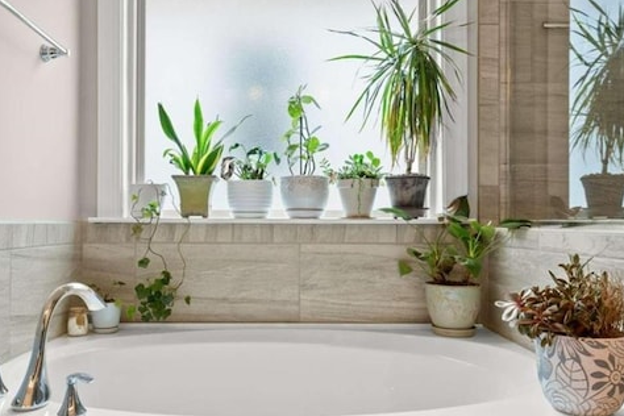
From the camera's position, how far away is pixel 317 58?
6.60 feet

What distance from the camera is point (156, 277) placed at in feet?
5.76

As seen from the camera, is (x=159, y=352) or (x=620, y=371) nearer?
(x=620, y=371)

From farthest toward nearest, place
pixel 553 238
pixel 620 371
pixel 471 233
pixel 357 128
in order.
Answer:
pixel 357 128 > pixel 471 233 > pixel 553 238 > pixel 620 371

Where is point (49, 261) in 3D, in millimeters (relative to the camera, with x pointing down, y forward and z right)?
(160, 1523, -791)

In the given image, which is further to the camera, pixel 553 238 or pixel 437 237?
pixel 437 237

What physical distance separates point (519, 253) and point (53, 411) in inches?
51.1

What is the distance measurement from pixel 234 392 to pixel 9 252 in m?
0.75

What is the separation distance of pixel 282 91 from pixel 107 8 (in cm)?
68

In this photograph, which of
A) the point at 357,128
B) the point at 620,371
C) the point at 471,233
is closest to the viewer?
the point at 620,371

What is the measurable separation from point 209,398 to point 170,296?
0.37 m

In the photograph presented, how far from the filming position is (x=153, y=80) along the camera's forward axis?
197cm

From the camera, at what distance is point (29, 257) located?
140 centimetres

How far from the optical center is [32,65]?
4.83 ft

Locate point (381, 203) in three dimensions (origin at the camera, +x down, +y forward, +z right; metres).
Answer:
(-0.02, 1.98, 0.26)

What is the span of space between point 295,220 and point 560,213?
81 cm

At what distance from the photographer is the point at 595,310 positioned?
3.21 feet

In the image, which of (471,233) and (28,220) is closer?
(28,220)

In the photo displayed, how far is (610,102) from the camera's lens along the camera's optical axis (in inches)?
51.2

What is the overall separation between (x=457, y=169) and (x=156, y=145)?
3.67 feet

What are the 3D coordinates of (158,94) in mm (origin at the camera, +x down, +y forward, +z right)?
(-431, 1969, -583)

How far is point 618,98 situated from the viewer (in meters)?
1.27

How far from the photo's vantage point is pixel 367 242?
180cm
